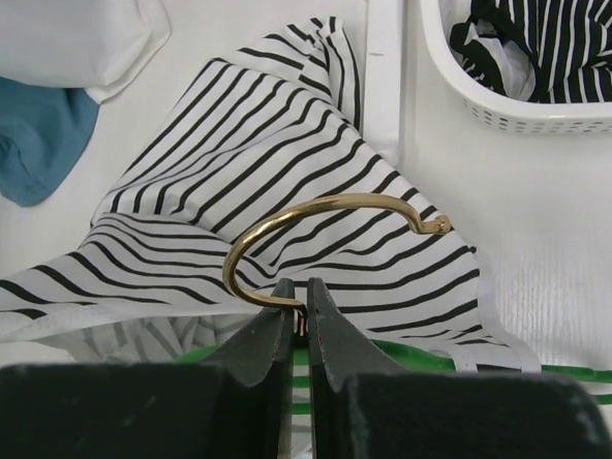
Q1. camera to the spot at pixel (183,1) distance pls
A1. 42.9 cm

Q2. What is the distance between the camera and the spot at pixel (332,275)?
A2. 29.5 cm

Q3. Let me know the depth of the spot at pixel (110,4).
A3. 43.5 cm

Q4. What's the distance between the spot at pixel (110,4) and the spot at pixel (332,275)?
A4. 38.4 cm

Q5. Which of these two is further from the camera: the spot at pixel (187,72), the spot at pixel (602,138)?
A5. the spot at pixel (187,72)

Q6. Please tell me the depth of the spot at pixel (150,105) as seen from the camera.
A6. 41.9 cm

